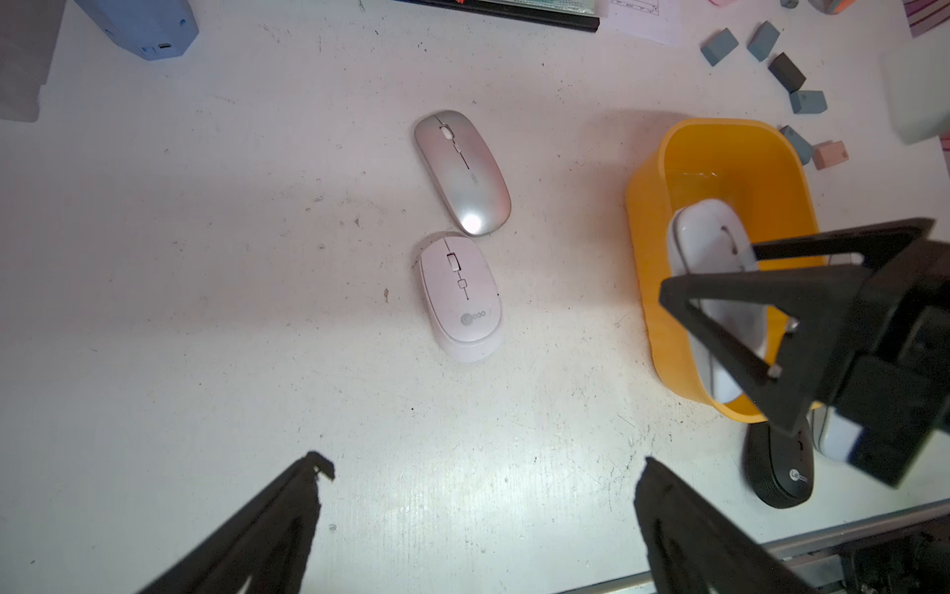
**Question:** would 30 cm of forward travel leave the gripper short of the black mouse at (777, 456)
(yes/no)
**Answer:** no

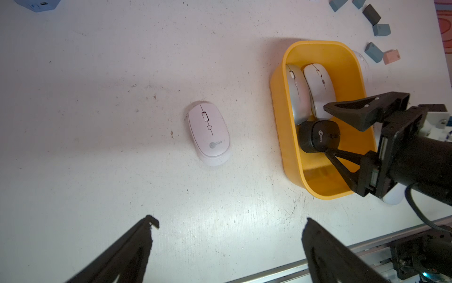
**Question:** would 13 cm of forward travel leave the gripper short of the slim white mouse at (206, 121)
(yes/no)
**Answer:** yes

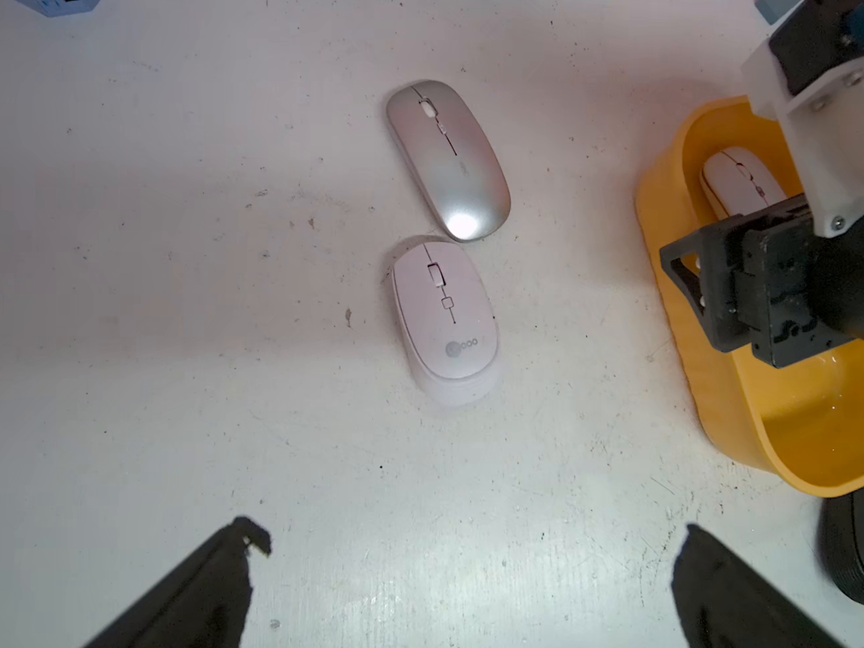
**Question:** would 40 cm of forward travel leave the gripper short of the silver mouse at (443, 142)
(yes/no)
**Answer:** no

